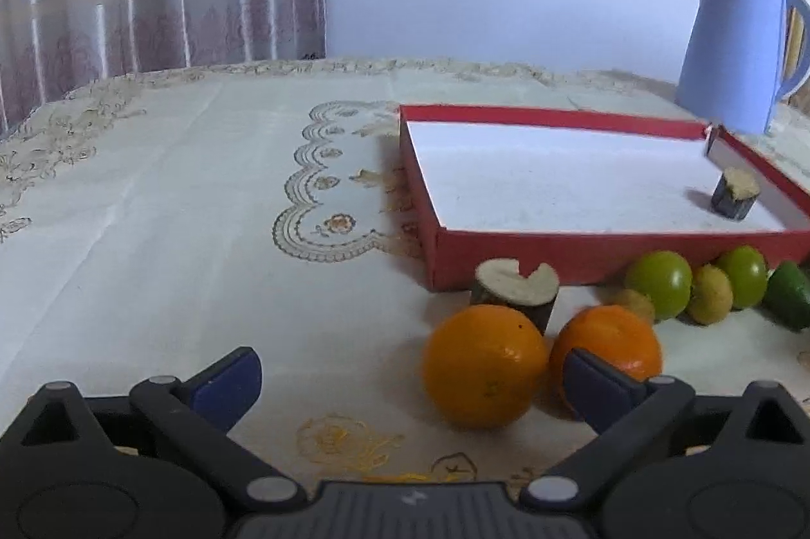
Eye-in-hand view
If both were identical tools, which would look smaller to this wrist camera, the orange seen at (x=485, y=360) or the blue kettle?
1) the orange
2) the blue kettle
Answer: 2)
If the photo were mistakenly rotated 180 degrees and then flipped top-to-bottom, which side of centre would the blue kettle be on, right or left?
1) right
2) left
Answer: 2)
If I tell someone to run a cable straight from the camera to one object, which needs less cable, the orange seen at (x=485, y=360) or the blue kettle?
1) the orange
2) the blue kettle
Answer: 1)
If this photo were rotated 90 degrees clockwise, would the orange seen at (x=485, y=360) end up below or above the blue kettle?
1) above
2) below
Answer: 1)
